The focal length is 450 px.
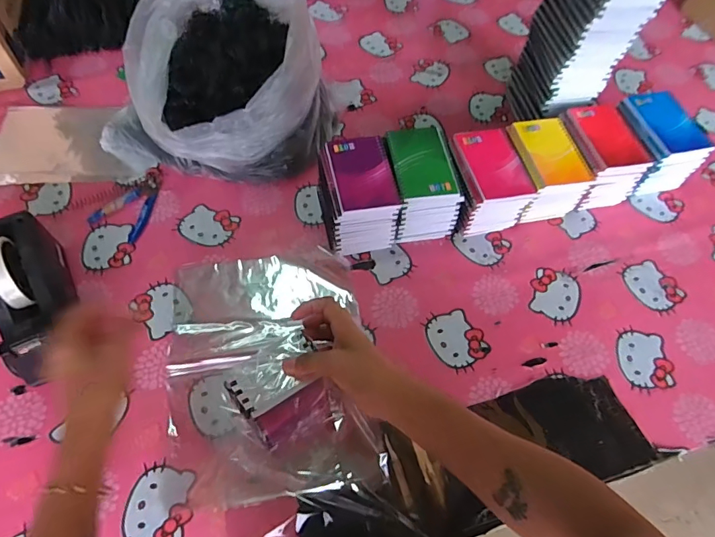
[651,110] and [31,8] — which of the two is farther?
[31,8]

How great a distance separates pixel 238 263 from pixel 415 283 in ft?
0.86

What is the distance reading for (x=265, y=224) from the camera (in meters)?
0.71

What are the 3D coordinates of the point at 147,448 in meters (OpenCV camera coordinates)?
(-0.250, 0.215, 0.536)

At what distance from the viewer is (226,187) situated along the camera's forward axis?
2.414 ft

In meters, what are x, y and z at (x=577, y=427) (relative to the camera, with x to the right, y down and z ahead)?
(0.279, 0.203, 0.581)

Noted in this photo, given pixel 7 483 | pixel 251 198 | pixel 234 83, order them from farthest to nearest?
pixel 251 198
pixel 234 83
pixel 7 483

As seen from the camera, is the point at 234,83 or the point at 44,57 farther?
the point at 44,57

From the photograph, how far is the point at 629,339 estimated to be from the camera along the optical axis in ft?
2.12

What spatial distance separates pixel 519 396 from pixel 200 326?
43.2 centimetres

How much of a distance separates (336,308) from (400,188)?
237 mm

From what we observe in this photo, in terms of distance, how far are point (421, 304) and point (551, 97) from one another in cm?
41.6

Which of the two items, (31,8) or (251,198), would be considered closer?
(251,198)

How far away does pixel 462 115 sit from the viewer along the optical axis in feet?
2.80

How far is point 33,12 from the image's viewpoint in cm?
88.7

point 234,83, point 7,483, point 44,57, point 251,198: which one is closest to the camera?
point 7,483

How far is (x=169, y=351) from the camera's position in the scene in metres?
0.59

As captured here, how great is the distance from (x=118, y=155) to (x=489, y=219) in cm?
63.5

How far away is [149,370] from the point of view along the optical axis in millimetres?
580

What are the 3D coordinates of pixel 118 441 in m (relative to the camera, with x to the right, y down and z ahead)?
(-0.287, 0.208, 0.539)

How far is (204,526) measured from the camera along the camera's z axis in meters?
0.50

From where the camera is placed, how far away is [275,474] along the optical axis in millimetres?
522

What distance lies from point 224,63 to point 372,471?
594 millimetres
